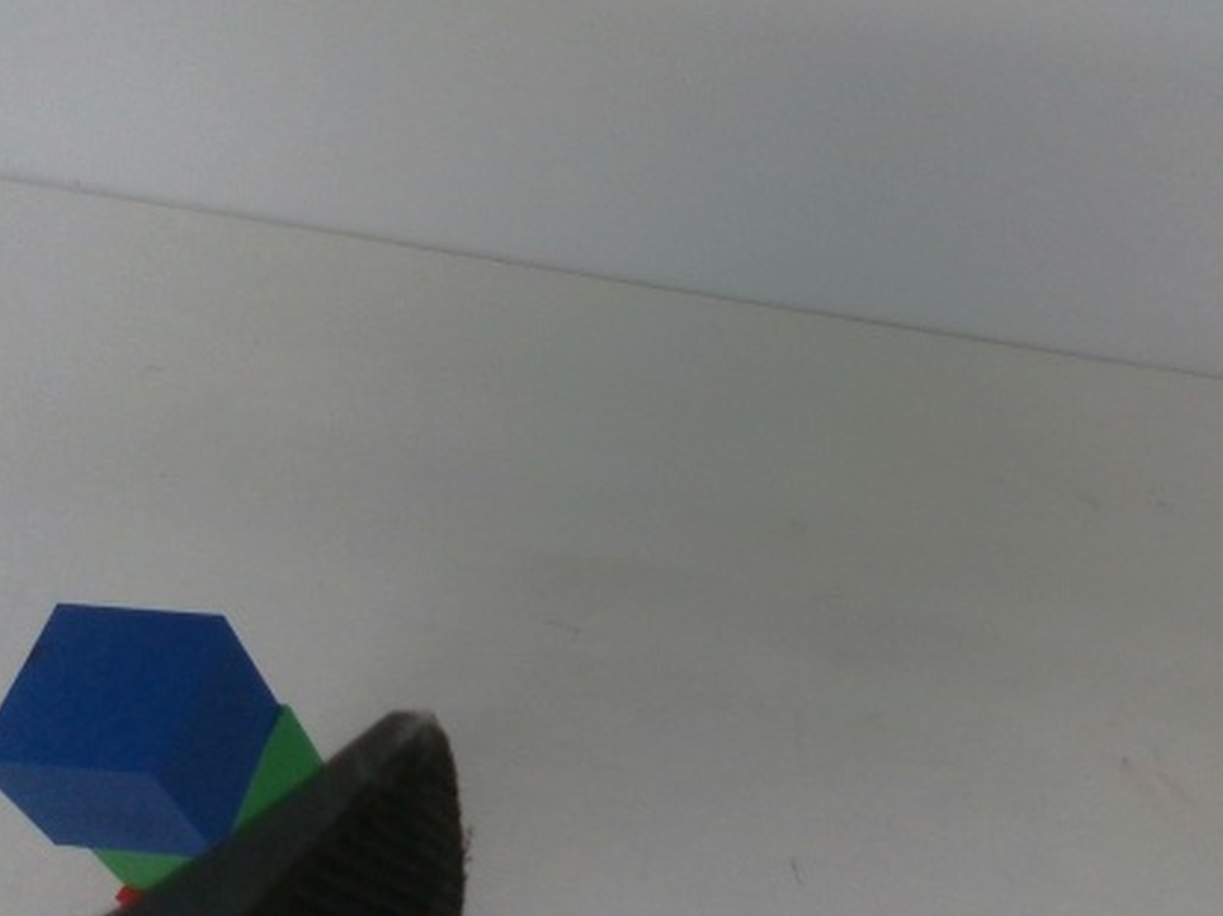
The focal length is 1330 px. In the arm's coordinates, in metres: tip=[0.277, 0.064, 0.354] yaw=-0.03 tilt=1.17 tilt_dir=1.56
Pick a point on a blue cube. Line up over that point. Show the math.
Blue cube: at (128, 731)
Spot straight below the gripper: below the picture
Offset right in the picture ~ -0.199 m
Offset up in the picture ~ 0.151 m
Picture right, in the arm's axes = (cos(yaw), sin(yaw)) = (cos(-0.03), sin(-0.03)) = (1.000, -0.030)
Picture up, in the arm's axes = (-sin(yaw), cos(yaw)) = (0.030, 1.000)
Move = offset right * picture right + offset up * picture up = -0.199 * (1.000, -0.030) + 0.151 * (0.030, 1.000) = (-0.194, 0.157) m
Goal = tip + move = (0.277, 0.064) + (-0.194, 0.157) = (0.083, 0.221) m
Distance to move = sqrt((-0.194)**2 + 0.157**2) = 0.250 m
Lined up to begin with (within 0.02 m)? 0.250 >= 0.02, so no
